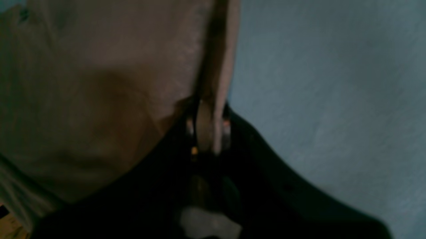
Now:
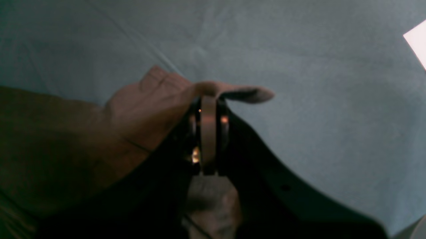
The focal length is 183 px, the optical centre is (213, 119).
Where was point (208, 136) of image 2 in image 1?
moved
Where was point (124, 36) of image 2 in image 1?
out of view
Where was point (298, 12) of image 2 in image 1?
out of view
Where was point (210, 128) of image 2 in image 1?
moved
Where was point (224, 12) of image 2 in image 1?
out of view
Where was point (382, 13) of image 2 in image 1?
out of view
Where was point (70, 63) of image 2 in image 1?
out of view
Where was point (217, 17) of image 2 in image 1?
out of view
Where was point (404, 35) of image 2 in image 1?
out of view
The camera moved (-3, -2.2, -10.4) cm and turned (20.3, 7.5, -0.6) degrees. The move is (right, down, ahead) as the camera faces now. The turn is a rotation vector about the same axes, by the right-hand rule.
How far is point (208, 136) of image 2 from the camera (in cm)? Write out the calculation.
Same point in image 1: it moved, so can't triangulate
Estimated depth ≈ 9.2 cm
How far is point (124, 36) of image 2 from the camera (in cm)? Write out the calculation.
Same point in image 1: out of view, so can't triangulate
Estimated depth ≈ 24.1 cm
